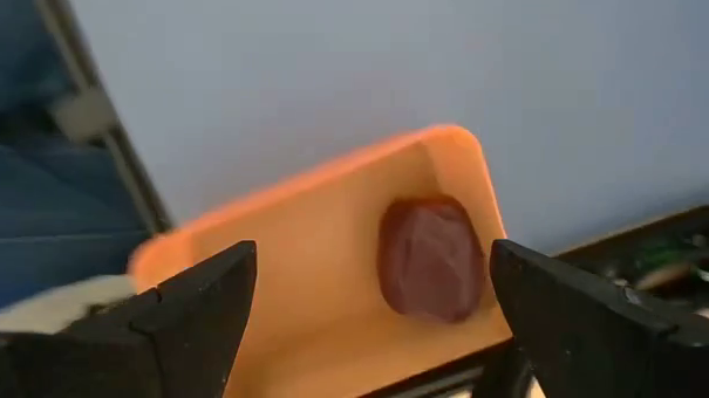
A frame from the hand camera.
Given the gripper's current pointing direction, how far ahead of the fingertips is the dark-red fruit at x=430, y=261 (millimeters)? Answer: 107
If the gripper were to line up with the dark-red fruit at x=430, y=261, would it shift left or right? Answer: right
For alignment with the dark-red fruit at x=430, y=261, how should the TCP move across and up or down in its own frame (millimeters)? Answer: 49 right; 70 down
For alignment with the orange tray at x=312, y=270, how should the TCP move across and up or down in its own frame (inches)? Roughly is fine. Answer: 1 left; 4 down
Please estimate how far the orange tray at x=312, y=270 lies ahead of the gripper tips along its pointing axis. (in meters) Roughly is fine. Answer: 0.15
